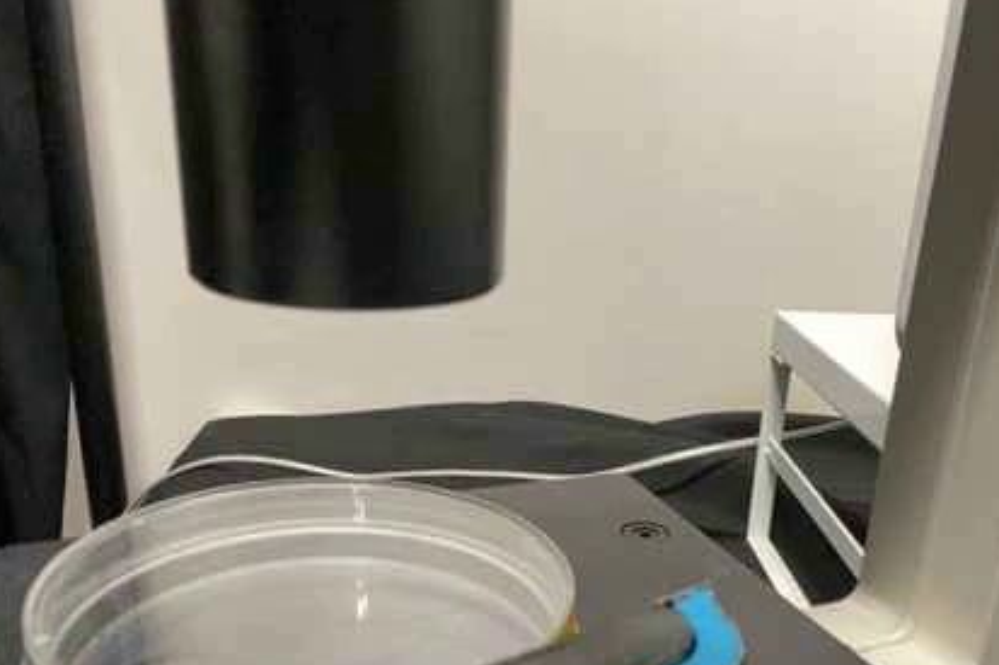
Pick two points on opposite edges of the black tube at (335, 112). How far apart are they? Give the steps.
Physical size ~ 3.9 cm
Edges: (177, 112), (504, 112)
Size in pixels = 504 - 177 = 327 px
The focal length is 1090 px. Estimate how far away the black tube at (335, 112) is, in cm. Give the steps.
Depth = focal length * physical size / size in pixels = 1090 * 3.9 / 327 = 13.0 cm
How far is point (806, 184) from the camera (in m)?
0.716
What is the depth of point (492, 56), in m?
0.131
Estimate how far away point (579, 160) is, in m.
0.698
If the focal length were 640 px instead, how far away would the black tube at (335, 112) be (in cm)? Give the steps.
Depth = focal length * physical size / size in pixels = 640 * 3.9 / 327 = 7.6 cm
